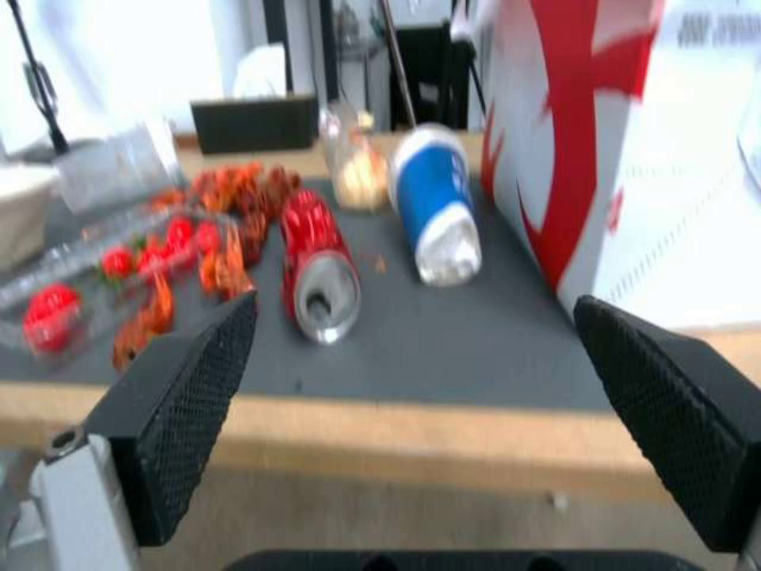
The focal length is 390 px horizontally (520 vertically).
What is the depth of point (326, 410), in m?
0.26
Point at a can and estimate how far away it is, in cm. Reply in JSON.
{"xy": [321, 278], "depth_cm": 29.9}
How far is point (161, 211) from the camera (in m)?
0.47
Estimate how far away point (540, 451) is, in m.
0.22
